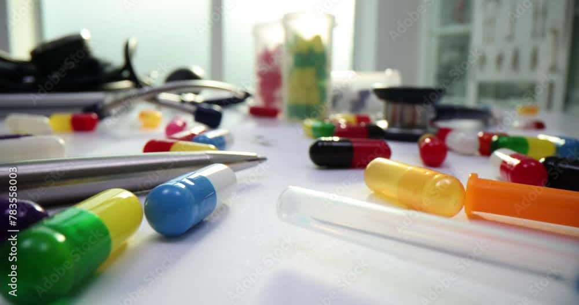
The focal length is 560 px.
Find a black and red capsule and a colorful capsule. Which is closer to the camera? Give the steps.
Black and red capsule: pixel (347, 151), depth: about 14.7 cm
Colorful capsule: pixel (416, 187), depth: about 11.2 cm
Depths: 11.2 < 14.7
Closer to the camera: colorful capsule
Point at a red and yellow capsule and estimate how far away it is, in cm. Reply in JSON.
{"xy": [73, 122], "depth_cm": 21.4}
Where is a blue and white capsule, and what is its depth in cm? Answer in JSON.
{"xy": [189, 198], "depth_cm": 9.9}
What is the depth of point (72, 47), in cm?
27.6
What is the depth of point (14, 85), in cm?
26.3
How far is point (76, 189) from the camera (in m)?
0.11
